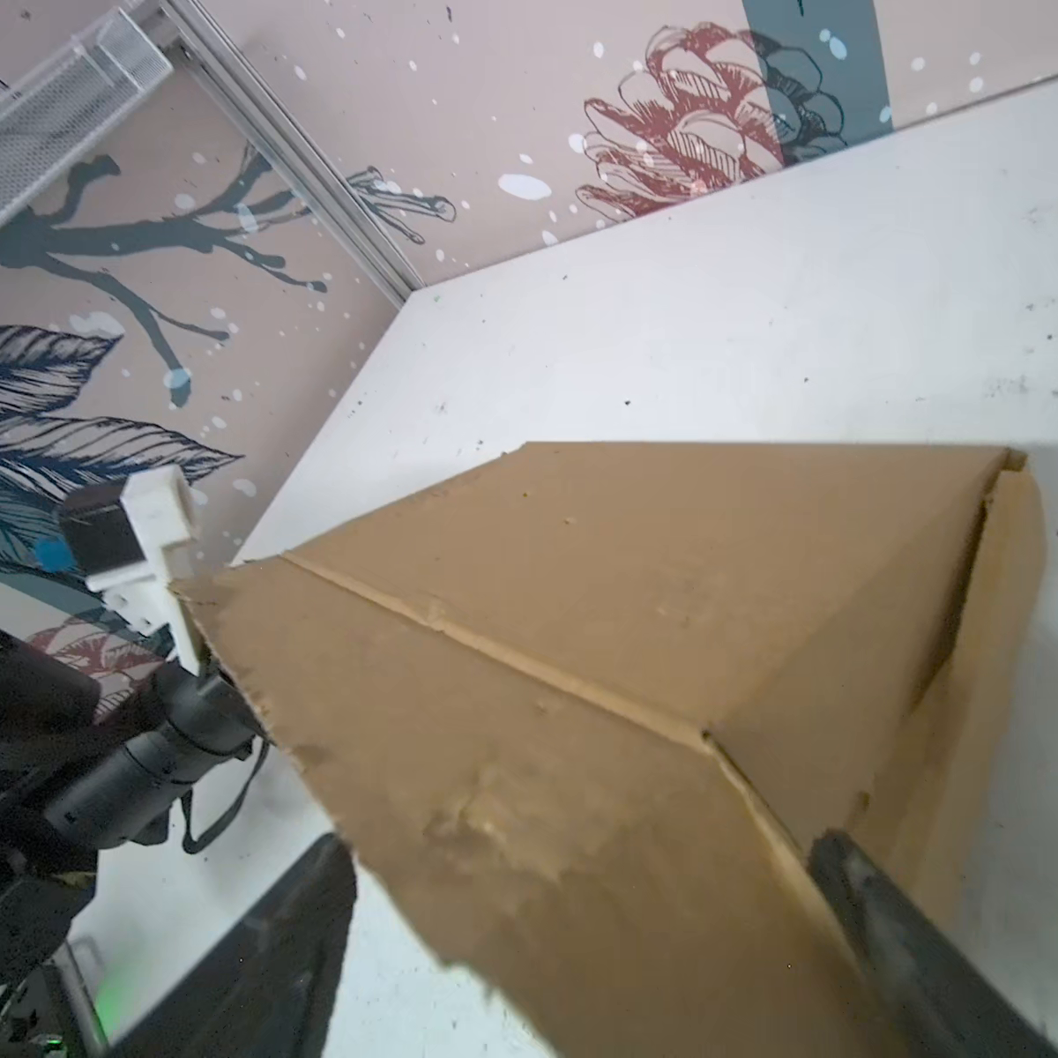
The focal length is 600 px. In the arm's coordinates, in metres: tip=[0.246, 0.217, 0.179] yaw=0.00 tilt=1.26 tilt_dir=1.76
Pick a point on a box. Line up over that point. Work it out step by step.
Box: pixel (617, 784)
Spot straight below the gripper: (825, 984)
Offset right in the picture ≈ 0.006 m (measured parallel to the ground, though from here the point appears left of the landing spot)
Offset up in the picture ≈ 0.012 m
Picture right, in the arm's axes = (cos(yaw), sin(yaw)) = (cos(0.00), sin(0.00)) = (1.000, 0.000)
Picture up, in the arm's axes = (-sin(yaw), cos(yaw)) = (0.000, 1.000)
Move = offset right × picture right + offset up × picture up = 0.006 × (1.000, 0.000) + 0.012 × (0.000, 1.000) = (0.006, 0.012) m
Goal = tip + move = (0.246, 0.217) + (0.006, 0.012) = (0.252, 0.229) m
Distance to move = √(0.006² + 0.012²) = 0.013 m
Lined up to begin with (within 0.02 m)? 0.013 < 0.02, so yes
